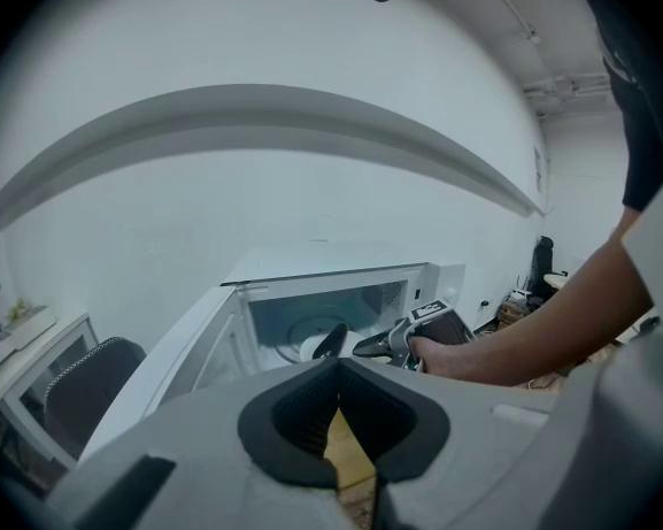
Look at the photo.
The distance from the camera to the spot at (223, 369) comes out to 13.8 cm.
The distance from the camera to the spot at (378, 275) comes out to 28.1 cm.
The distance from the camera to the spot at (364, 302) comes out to 50.5 cm.
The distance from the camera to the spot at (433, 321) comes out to 21.7 cm.
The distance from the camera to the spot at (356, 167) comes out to 66.5 cm.
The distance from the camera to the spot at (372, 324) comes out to 46.0 cm.
